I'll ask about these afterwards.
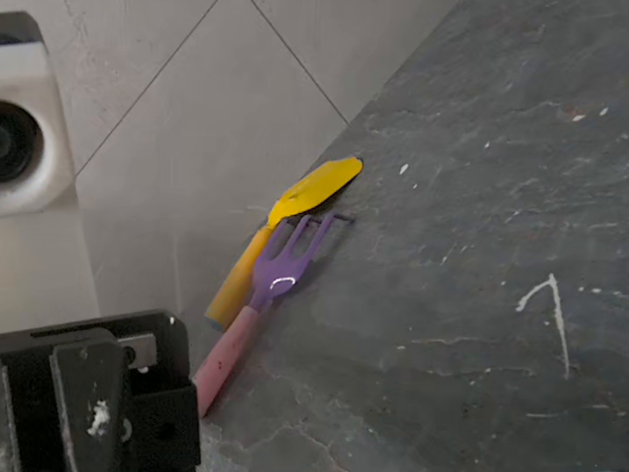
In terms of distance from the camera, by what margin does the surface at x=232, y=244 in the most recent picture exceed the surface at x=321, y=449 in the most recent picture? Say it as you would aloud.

Thirty-eight centimetres

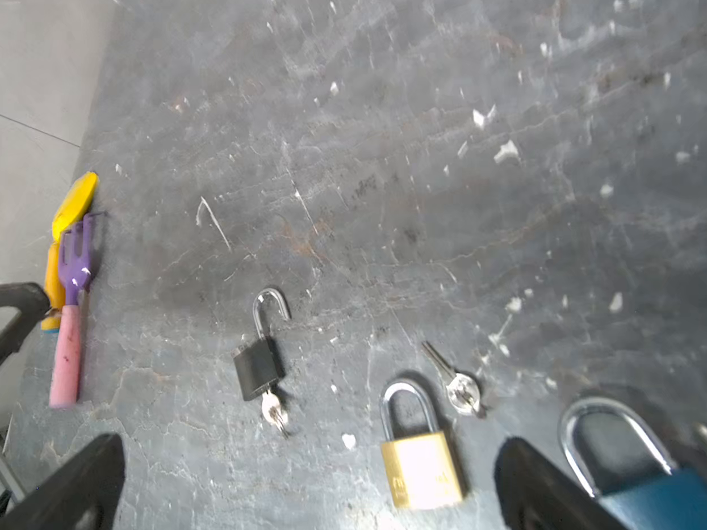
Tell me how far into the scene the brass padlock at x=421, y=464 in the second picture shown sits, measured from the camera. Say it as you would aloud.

Nineteen centimetres

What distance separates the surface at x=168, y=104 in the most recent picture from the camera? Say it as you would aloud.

Forty centimetres

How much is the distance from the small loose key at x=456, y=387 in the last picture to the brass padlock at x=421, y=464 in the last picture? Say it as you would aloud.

Four centimetres

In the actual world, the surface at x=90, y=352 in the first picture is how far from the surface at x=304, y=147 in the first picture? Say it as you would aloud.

Sixty-six centimetres

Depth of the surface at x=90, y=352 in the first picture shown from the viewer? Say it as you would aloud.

Fifteen centimetres

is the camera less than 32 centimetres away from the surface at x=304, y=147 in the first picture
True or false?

False

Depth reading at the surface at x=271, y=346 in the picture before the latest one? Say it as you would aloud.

Fifty-one centimetres

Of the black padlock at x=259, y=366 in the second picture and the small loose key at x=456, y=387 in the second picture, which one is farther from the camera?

The black padlock

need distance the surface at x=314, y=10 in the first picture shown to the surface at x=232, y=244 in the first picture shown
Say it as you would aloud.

Twenty-six centimetres

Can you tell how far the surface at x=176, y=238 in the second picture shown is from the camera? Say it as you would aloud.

Thirty-five centimetres

